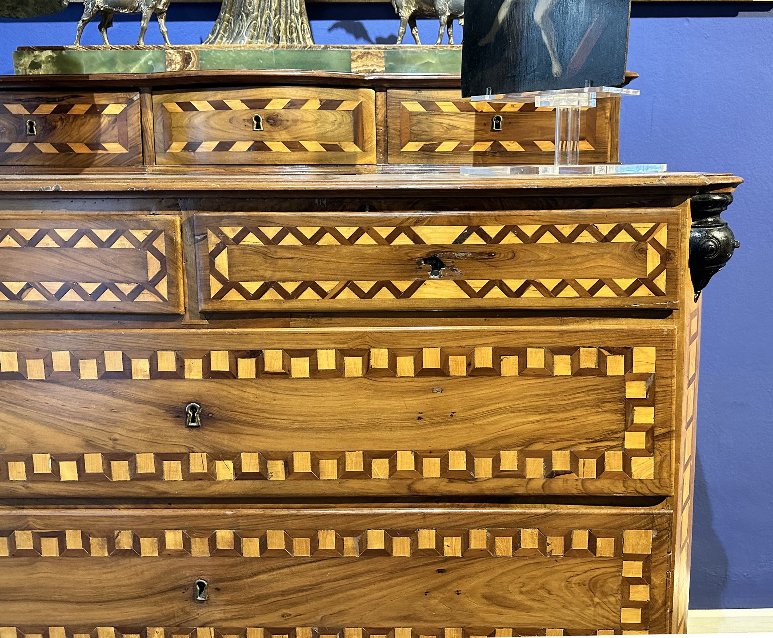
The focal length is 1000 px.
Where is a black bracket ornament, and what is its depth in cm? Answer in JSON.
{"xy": [709, 238], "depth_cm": 97.7}
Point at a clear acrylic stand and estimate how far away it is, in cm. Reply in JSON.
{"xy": [563, 133], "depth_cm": 109.1}
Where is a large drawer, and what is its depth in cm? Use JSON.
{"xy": [438, 259], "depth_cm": 97.5}
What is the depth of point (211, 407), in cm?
100.4
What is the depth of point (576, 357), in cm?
99.2
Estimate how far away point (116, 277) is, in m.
0.979
